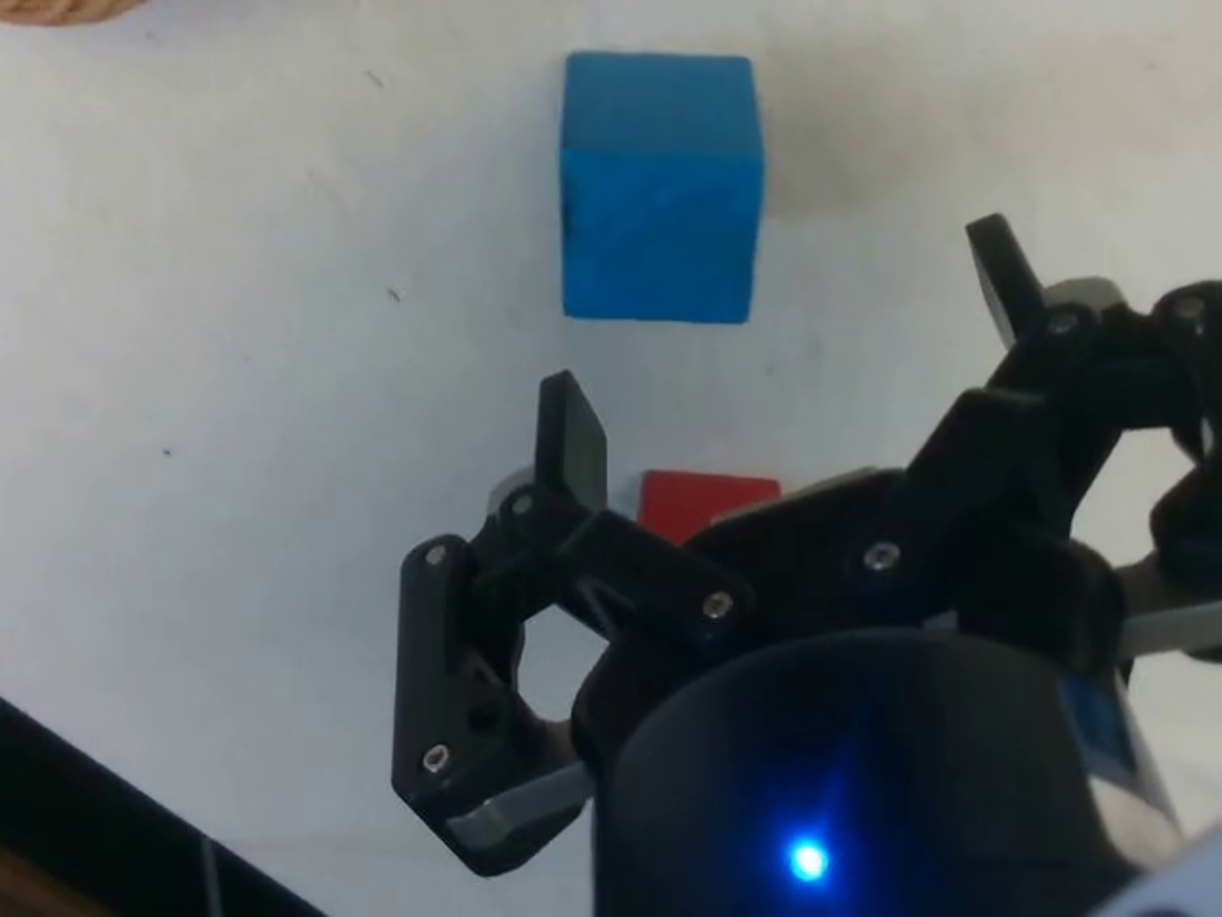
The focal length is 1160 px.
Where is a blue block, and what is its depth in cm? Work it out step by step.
Location: (659, 128)
Edge pixels: (662, 54), (662, 318)
Span in the image = 318 - 54 = 264 px
Physical span ≈ 6.8 cm
Distance from the camera = focal length × physical span / span in the image = 1160 × 6.8 / 264 = 29.9 cm
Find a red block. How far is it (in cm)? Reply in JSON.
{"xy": [680, 501], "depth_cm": 40.4}
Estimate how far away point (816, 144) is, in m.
0.32
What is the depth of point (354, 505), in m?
0.43
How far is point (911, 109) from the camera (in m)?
0.32
